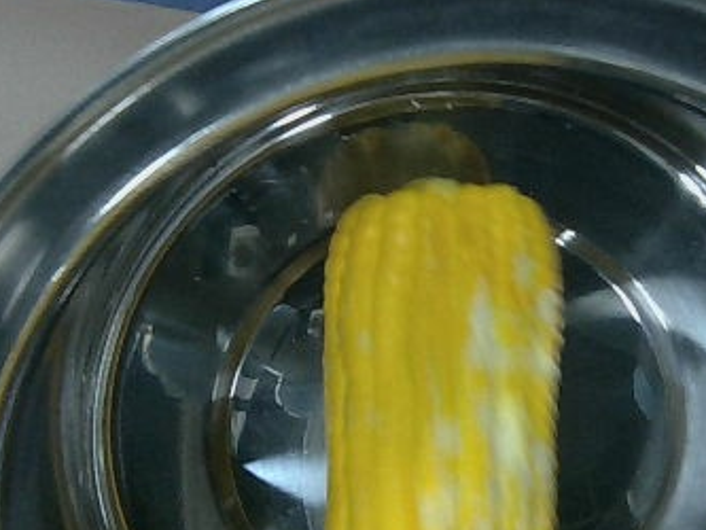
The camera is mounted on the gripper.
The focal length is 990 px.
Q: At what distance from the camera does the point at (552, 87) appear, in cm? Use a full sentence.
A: The range from the camera to the point at (552, 87) is 23.2 cm.
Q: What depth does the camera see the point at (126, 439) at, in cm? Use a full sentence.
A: The range from the camera to the point at (126, 439) is 26.3 cm.
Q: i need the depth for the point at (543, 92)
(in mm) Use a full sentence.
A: Relative to the camera, the point at (543, 92) sits at a depth of 235 mm.
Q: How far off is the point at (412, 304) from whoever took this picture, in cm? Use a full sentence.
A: The point at (412, 304) lies at roughly 20.3 cm from the camera.
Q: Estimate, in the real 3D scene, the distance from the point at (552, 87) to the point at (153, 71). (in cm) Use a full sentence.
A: The 3D distance between the point at (552, 87) and the point at (153, 71) comes to 10.1 cm.
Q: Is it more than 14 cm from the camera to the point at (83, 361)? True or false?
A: True.
